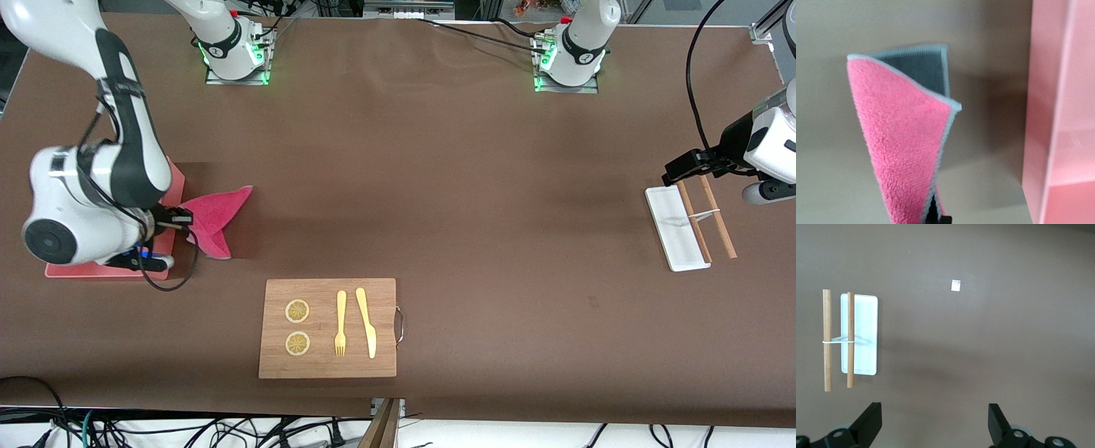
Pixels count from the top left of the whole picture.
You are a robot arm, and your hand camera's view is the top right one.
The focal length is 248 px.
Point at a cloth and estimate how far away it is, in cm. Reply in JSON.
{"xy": [907, 159], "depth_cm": 17.6}
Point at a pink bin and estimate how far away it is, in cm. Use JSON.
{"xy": [1090, 115], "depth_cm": 33.5}
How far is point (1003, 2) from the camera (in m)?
0.252
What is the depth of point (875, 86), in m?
0.195
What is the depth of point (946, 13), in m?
0.253
